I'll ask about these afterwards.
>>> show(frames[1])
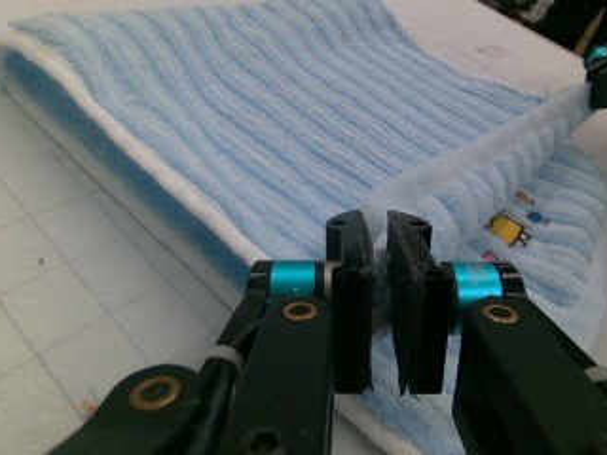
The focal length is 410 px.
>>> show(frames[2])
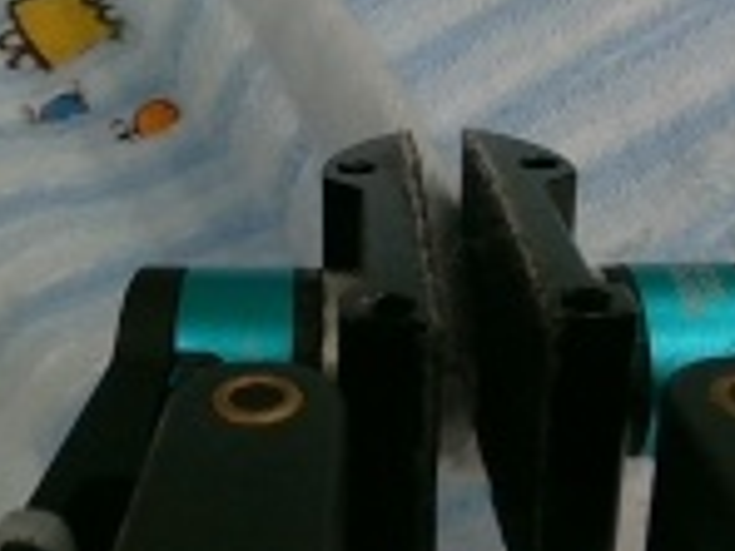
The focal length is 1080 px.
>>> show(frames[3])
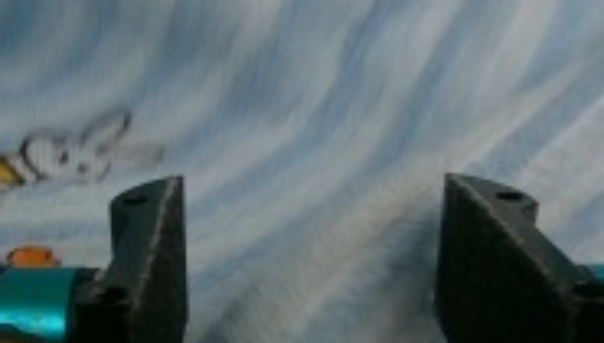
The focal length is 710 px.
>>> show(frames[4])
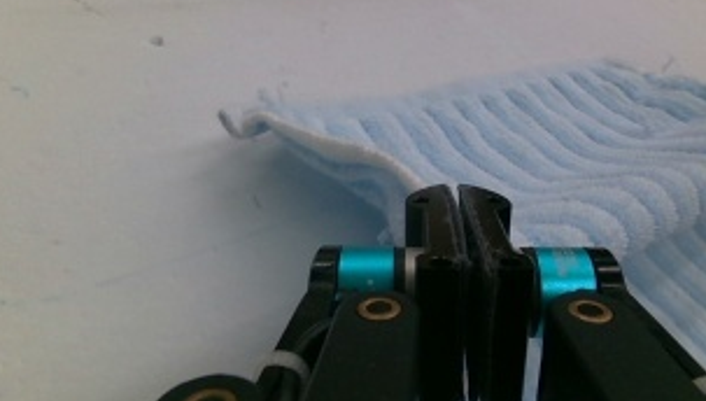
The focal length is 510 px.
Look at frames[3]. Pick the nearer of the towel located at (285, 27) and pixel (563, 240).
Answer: pixel (563, 240)
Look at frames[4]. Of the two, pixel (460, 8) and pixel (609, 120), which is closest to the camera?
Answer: pixel (609, 120)
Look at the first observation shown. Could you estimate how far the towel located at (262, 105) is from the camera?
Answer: about 21.3 cm
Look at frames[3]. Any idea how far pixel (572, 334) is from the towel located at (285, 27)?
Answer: about 8.9 cm
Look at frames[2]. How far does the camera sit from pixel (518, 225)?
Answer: about 8.4 cm
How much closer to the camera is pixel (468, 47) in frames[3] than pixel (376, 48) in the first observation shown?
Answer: 15.2 cm
